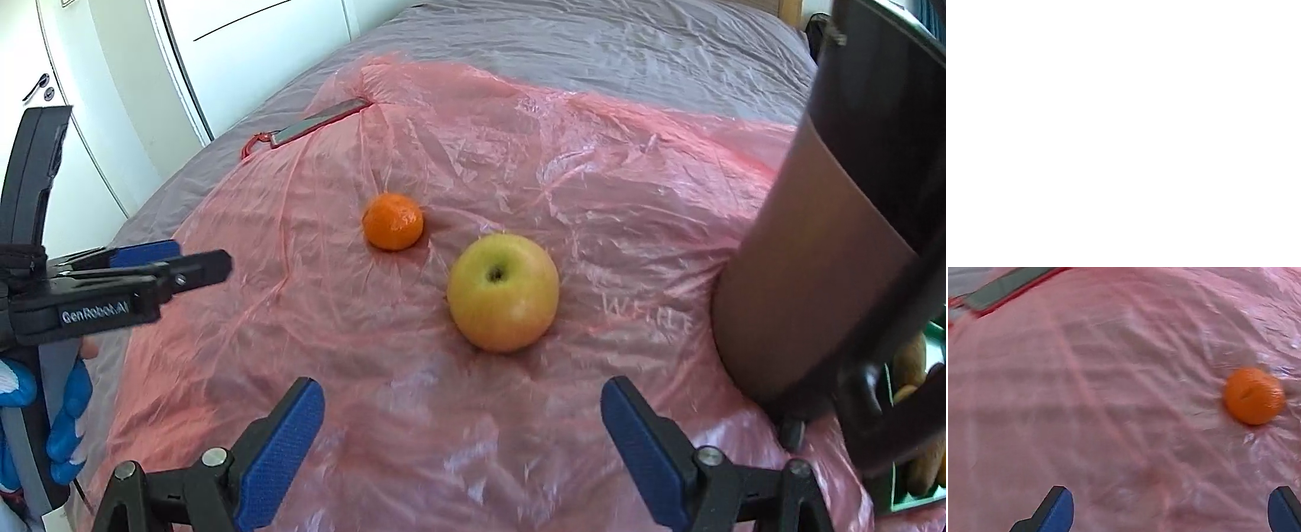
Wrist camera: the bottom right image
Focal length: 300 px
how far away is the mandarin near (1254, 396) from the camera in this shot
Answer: 21.1 centimeters
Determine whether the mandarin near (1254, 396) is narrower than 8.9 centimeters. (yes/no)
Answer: yes
